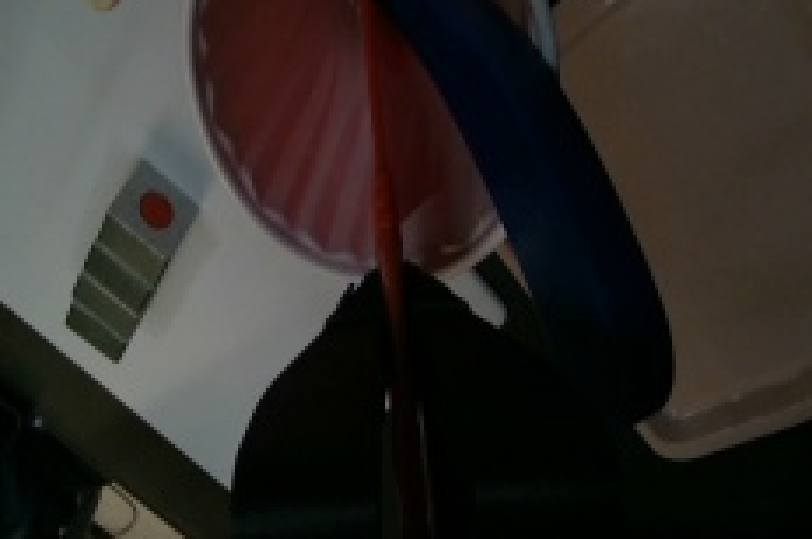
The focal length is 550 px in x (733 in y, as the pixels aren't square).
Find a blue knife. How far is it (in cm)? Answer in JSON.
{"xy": [530, 208], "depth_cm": 12.5}
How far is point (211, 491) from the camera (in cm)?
48.3
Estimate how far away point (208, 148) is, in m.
0.17
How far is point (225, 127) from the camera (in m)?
0.18
